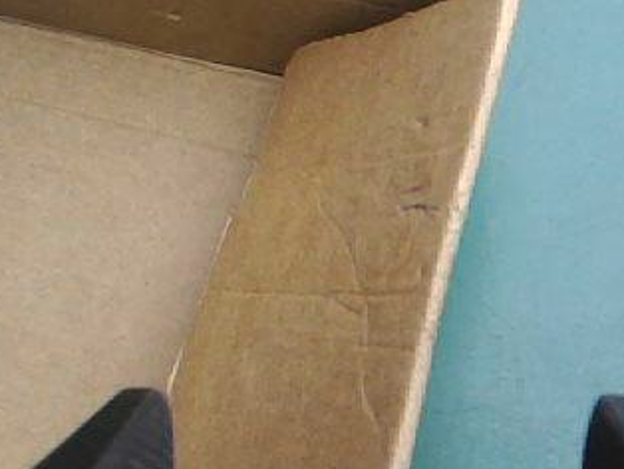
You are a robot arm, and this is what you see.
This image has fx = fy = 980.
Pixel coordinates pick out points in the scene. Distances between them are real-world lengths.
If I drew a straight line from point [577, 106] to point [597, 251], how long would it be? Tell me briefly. Roughly 5.3 cm.
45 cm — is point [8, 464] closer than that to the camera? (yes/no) Yes.
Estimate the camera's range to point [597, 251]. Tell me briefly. Somewhere near 32.3 cm.
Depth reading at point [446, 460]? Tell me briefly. Looks like 31.1 cm.
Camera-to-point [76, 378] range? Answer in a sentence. That's 30.6 cm.
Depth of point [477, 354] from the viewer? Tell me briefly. Estimated at 31.9 cm.
